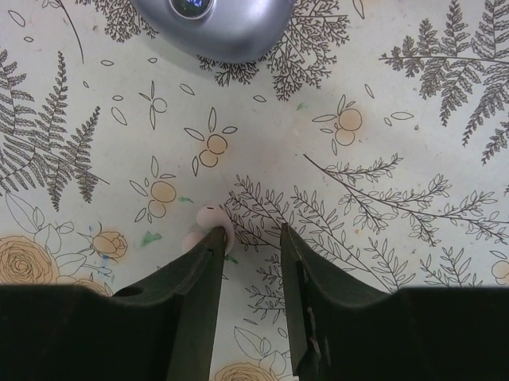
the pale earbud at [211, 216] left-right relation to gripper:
Left
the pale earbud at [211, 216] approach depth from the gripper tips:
1.0 cm
